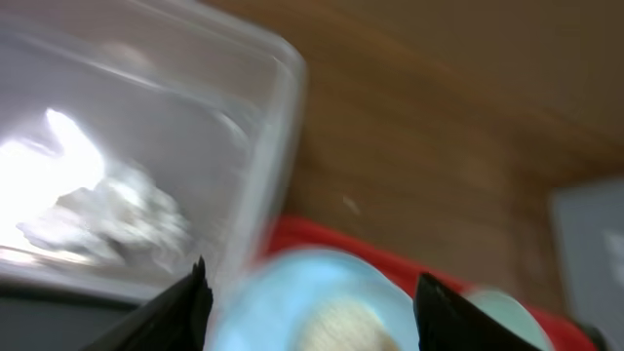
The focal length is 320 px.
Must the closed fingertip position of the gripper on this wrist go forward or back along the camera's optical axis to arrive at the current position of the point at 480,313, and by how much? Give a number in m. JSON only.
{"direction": "back", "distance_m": 0.028}

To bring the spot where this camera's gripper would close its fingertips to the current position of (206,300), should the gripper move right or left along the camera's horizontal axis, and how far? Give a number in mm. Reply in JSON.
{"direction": "left", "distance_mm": 31}

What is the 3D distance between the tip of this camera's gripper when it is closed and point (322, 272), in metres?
0.19

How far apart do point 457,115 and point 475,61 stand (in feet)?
0.32

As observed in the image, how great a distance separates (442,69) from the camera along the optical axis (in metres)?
0.44

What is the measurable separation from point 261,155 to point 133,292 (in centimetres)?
15.3

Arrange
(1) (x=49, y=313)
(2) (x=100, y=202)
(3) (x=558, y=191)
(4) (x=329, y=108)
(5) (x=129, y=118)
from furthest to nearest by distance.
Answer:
(3) (x=558, y=191)
(4) (x=329, y=108)
(5) (x=129, y=118)
(2) (x=100, y=202)
(1) (x=49, y=313)

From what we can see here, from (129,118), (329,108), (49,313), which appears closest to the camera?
(49,313)

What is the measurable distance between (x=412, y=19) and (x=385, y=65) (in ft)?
0.31

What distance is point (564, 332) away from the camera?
0.33 metres

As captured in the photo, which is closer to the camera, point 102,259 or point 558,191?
point 102,259

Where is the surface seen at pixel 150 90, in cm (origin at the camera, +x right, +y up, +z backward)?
(-15.0, 8.0, -29.2)

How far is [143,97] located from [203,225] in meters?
0.13

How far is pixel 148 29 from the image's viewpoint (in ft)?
1.03

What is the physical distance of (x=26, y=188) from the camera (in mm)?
235

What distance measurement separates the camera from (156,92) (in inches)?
11.54

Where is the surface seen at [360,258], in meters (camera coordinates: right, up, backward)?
(0.043, -0.075, -0.287)

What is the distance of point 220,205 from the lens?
0.905ft

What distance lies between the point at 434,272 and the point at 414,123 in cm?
17.5

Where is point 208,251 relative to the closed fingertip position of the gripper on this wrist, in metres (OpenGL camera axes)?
(-0.084, -0.027, -0.160)

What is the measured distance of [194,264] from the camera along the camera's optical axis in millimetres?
248

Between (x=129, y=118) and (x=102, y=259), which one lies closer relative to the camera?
(x=102, y=259)

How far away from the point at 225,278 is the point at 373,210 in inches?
6.23

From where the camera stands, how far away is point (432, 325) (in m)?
0.08

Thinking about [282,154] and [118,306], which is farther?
[282,154]

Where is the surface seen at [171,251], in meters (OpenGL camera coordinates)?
(-0.110, -0.058, -0.245)

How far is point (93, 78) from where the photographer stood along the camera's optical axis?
27.9cm
